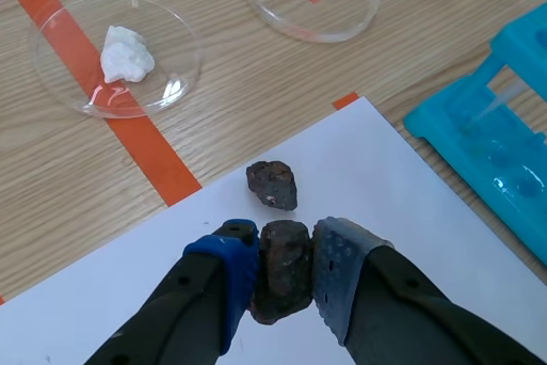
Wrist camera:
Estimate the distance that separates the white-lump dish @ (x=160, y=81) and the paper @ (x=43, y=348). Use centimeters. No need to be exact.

15 centimeters.

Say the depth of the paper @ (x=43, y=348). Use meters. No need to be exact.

0.17 meters.

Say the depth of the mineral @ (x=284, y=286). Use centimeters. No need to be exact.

15 centimeters.

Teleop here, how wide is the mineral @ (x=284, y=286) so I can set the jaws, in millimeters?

19 millimeters.

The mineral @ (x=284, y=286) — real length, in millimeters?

35 millimeters.

